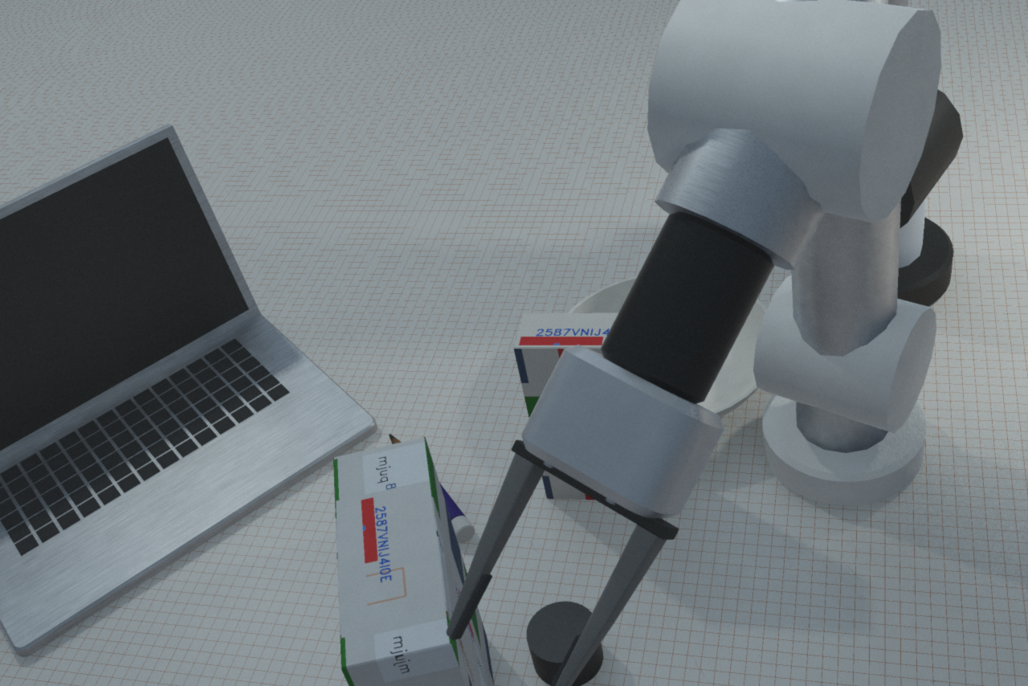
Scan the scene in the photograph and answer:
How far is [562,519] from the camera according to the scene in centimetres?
92.8

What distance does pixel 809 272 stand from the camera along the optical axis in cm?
78.3

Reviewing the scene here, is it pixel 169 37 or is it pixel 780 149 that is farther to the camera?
pixel 169 37

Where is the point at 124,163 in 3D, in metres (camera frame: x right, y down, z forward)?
(-0.350, -0.162, 1.058)

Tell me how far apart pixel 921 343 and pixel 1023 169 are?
1.408 feet

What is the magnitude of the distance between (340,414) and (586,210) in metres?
0.36

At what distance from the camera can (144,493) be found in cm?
101.0

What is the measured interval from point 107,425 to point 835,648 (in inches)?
26.47

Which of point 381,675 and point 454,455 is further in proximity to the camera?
point 454,455

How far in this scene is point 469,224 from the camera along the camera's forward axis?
1253mm

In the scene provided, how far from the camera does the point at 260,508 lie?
990 millimetres

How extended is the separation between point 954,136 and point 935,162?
42 millimetres

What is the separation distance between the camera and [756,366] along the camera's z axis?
861 millimetres

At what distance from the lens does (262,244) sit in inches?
50.77

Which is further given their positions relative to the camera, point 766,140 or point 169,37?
point 169,37

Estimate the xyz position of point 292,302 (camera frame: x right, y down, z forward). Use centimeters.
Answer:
(-22.6, -4.1, 120.1)

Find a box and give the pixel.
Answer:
(401, 574)

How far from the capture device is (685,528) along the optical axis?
90.1 cm
